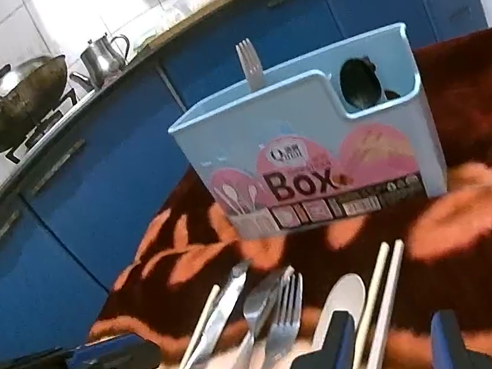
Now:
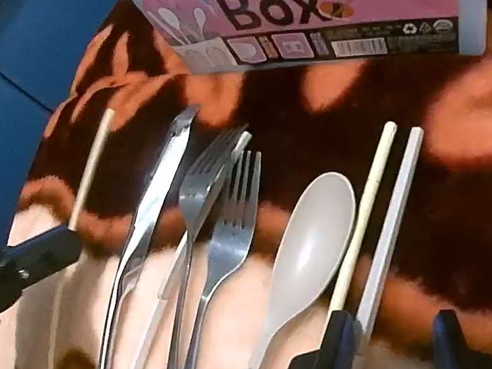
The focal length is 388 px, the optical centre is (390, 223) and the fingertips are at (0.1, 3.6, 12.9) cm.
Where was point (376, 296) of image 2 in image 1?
[381, 344]
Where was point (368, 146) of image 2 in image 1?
[372, 260]
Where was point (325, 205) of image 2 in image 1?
[344, 294]
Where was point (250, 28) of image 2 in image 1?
[287, 198]
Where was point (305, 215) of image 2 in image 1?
[332, 304]
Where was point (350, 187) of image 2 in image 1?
[361, 280]
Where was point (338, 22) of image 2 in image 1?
[344, 189]
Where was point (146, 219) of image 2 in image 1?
[212, 331]
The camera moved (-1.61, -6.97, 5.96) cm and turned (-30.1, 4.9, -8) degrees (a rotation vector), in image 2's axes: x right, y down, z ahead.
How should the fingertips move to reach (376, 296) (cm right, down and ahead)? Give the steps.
Same point in image 1: (381, 344)
Lens distortion: small
Without the rotation = (381, 344) rotated by (30.1, -4.9, 8) degrees = (345, 131)
Shift in y = 131 - 296 = -165 px
Pixels from centre = 131 - 223 = -92 px
Depth = (focal length * move down - pixels from centre * move ahead) / shift = (388 * (-6.97) - (-92) * 5.96) / (-165) = (-2704.36 - (-548.32)) / (-165) = -2156.04 / (-165) = 13.1 cm
Right of the camera = (x - centre x) * depth / focal length = (376 - 390) * 13.1 / 388 = -0.5 cm
Down from the camera = (y - centre y) * depth / focal length = (296 - 223) * 13.1 / 388 = 2.5 cm
From the fingertips = (right, down, depth) - fingertips = (-0.5, 2.5, 13.1) - (0.1, 3.6, 12.9) = (-0.6, -1.1, 0.2) cm
Between the fingers? maybe
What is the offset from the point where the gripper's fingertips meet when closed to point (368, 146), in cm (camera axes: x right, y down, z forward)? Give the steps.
Same point in image 1: (372, 260)
Lens distortion: small
Without the rotation = (372, 260) rotated by (30.1, -4.9, 8) degrees = (344, 39)
Shift in y = 39 - 146 = -107 px
Pixels from centre = 39 - 223 = -184 px
Depth = (focal length * move down - pixels from centre * move ahead) / shift = (388 * (-6.97) - (-184) * 5.96) / (-107) = (-2704.36 - (-1096.64)) / (-107) = -1607.72 / (-107) = 15.0 cm
Right of the camera = (x - centre x) * depth / focal length = (368 - 390) * 15.0 / 388 = -0.9 cm
Down from the camera = (y - centre y) * depth / focal length = (146 - 223) * 15.0 / 388 = -3.0 cm
From the fingertips = (right, down, depth) - fingertips = (-0.9, -3.0, 15.0) - (0.1, 3.6, 12.9) = (-1.0, -6.6, 2.1) cm
Between the fingers? no
